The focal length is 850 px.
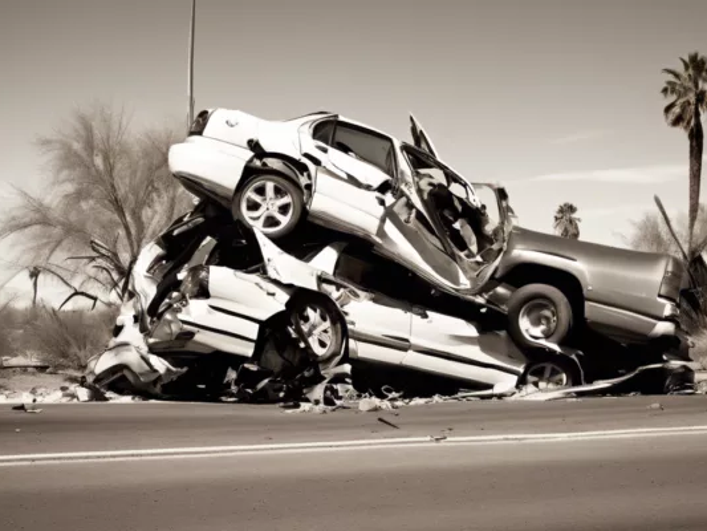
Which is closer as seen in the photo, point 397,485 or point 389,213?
point 397,485

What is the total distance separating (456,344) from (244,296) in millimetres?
2685

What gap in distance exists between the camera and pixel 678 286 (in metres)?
10.3

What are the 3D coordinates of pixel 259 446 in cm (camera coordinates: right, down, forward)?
(-74, 143, 672)

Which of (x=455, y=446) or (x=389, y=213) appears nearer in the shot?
(x=455, y=446)

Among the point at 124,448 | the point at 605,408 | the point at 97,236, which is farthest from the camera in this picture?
the point at 97,236

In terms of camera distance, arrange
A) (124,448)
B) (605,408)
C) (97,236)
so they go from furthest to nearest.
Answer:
(97,236) → (605,408) → (124,448)

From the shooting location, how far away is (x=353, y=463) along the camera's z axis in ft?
20.1

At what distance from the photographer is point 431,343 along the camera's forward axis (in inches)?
410

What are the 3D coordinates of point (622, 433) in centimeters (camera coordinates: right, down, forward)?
(236, 147, 742)

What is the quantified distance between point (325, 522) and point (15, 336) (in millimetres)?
15404

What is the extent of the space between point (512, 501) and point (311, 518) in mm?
1278

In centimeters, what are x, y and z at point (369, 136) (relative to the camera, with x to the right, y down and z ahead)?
(21, -170, 1117)

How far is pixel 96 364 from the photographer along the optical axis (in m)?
10.8

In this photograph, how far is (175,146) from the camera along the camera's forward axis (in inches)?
444

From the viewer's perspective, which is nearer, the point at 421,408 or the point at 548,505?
the point at 548,505

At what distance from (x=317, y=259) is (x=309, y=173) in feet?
3.71

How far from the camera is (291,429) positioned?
783cm

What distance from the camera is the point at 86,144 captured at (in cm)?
2412

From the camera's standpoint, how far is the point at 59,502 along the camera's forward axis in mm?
4968

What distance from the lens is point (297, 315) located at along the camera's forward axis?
10.3 metres

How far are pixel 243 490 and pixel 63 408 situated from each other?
476 cm

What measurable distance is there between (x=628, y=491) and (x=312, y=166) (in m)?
6.47
